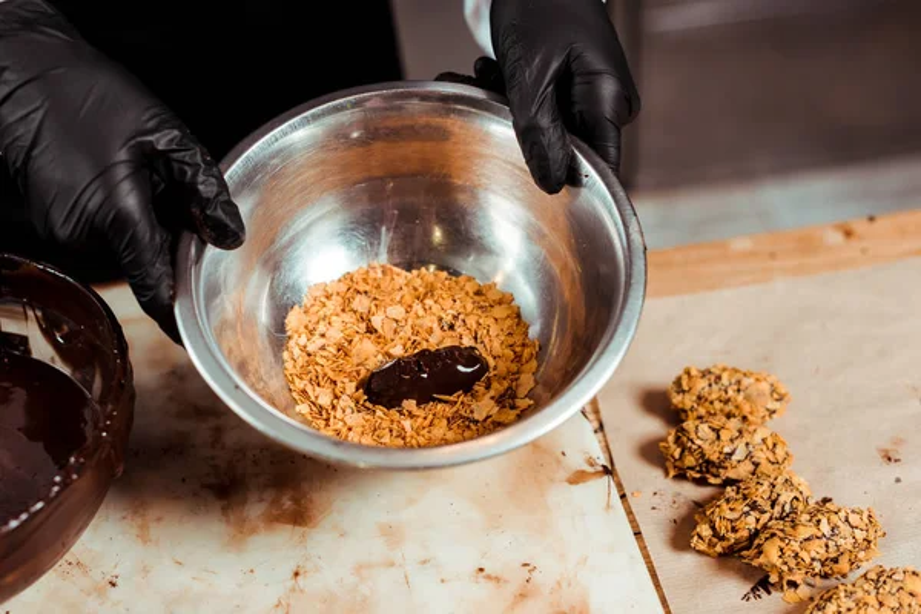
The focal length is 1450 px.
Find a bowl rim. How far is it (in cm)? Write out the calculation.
Location: (433, 455)
Edges: (184, 340), (645, 293)
Size in the image = sqrt((645 - 184)**2 + (340 - 293)**2) = 463 px
Actual size ~ 22.6 cm
Depth = focal length * actual size / size in the image = 1450 * 22.6 / 463 = 70.8 cm
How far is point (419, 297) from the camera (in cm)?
84.5
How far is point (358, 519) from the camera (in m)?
0.805
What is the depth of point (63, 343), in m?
0.784
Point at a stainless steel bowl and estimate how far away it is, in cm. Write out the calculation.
Location: (412, 217)
Edges: (181, 254), (642, 249)
Size in the image = sqrt((642 - 181)**2 + (254 - 249)**2) = 461 px
Actual size ~ 26.6 cm
Depth = focal length * actual size / size in the image = 1450 * 26.6 / 461 = 83.7 cm
